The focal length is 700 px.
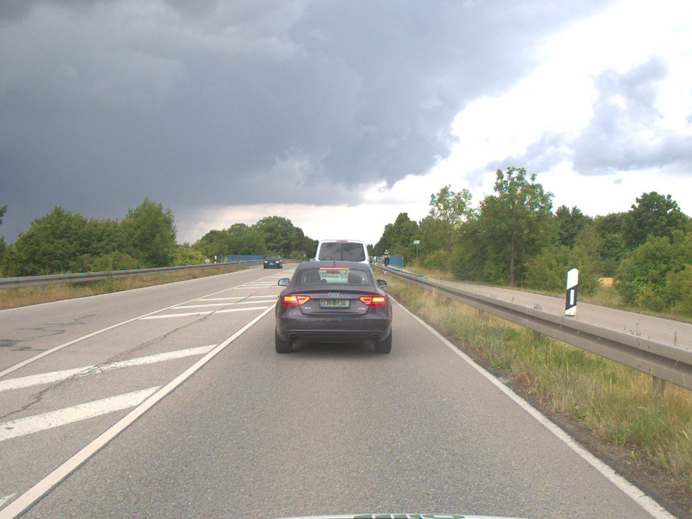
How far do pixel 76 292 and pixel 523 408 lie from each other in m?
21.2

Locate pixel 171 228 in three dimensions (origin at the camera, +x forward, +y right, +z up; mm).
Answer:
(50589, -12467, 2108)

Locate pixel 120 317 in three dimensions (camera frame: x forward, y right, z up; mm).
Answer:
(16950, -5398, -1331)

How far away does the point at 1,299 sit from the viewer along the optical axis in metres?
20.0

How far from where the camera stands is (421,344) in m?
12.2

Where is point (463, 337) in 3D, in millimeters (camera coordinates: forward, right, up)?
(12318, 2081, -1310)

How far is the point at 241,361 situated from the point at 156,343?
2.74m

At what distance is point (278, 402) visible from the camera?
7.39 m

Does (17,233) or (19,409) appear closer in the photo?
(19,409)

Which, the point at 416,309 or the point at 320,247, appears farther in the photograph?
the point at 320,247

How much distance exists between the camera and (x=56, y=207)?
162 ft

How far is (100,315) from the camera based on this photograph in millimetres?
17526

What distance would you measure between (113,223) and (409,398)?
44332 millimetres

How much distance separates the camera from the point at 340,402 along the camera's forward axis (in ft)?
24.0

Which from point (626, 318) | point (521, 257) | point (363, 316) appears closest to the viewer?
point (363, 316)

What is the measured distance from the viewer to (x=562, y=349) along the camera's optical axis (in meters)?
9.40

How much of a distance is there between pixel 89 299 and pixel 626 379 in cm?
1982

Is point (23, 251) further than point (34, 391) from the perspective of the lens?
Yes

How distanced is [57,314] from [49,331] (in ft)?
12.6

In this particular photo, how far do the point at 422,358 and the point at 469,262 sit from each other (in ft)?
111

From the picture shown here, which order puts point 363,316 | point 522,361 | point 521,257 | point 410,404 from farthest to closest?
1. point 521,257
2. point 363,316
3. point 522,361
4. point 410,404

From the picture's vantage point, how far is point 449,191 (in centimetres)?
5255

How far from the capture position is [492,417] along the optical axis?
6591 millimetres
